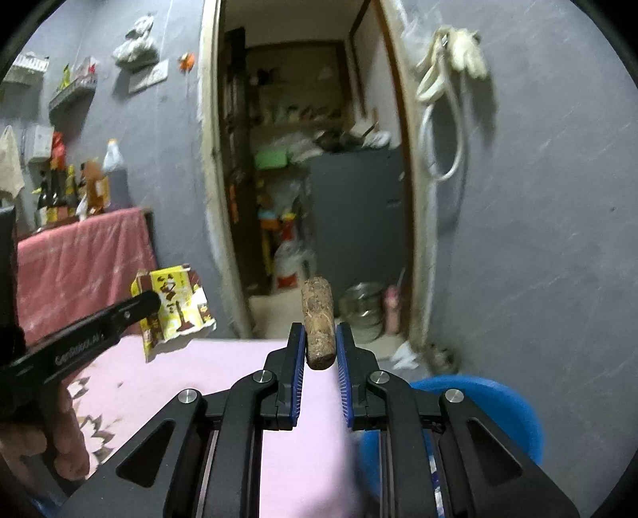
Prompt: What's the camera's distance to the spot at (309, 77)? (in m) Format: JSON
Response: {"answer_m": 1.66}

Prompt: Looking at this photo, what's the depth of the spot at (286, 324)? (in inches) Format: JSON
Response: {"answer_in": 52}

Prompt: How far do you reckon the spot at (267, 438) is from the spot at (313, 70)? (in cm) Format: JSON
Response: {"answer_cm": 237}

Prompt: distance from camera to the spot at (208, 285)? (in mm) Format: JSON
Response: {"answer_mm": 792}

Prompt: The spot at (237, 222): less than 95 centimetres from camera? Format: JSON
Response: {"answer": false}

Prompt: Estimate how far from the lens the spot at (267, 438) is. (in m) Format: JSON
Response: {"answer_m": 0.21}

